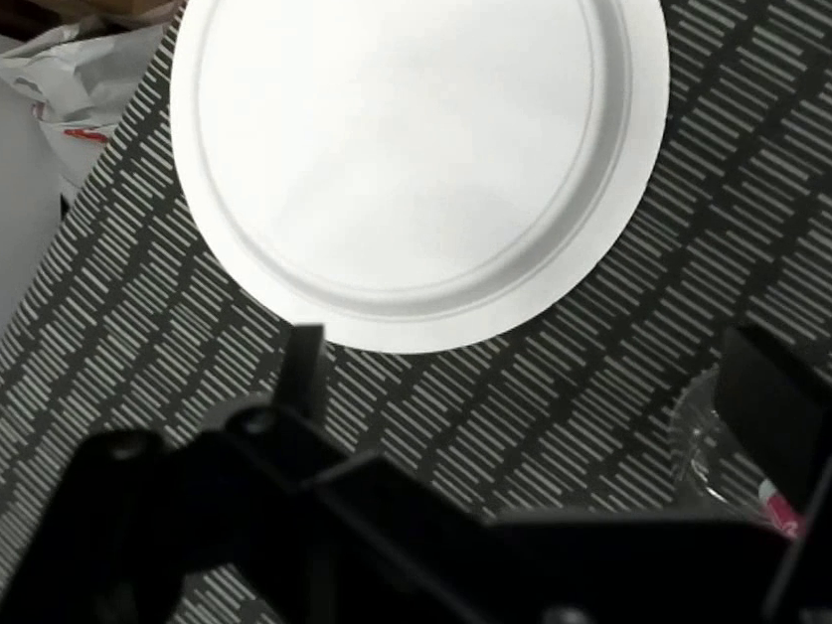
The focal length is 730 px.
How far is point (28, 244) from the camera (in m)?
1.047
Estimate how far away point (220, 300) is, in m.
0.407
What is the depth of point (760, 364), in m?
0.141
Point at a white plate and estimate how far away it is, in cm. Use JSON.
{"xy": [418, 100], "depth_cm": 36.2}
